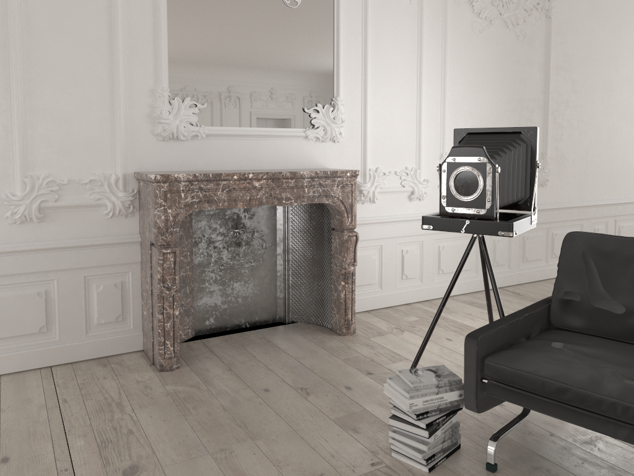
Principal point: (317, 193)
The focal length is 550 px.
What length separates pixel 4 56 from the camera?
3.29 metres

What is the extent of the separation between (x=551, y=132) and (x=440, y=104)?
1583 millimetres

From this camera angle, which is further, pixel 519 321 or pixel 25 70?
pixel 25 70

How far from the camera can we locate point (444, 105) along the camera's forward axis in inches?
197

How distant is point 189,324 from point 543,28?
4.50 meters

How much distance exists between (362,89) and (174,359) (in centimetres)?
256

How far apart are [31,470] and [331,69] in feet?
10.8

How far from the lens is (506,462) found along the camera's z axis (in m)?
2.44

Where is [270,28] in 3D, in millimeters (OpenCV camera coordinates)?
(-353, -1251, 4128)

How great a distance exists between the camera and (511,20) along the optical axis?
5364 millimetres

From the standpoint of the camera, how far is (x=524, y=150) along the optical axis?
10.4 feet

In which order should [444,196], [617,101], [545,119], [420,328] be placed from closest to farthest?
[444,196]
[420,328]
[545,119]
[617,101]

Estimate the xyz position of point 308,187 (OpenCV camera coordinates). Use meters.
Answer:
(-0.06, -0.05, 3.85)

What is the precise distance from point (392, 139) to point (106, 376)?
9.46 ft

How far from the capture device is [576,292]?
2736 mm

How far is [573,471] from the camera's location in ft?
7.76

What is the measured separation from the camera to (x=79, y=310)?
358 centimetres

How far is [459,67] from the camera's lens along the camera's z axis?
16.7 feet

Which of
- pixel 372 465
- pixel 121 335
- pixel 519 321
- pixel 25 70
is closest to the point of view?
pixel 372 465

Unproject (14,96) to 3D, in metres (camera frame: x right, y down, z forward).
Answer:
(-1.83, -0.59, 3.31)

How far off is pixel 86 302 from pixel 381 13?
3200 mm

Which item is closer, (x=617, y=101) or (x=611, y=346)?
(x=611, y=346)

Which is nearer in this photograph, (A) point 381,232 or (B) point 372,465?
(B) point 372,465
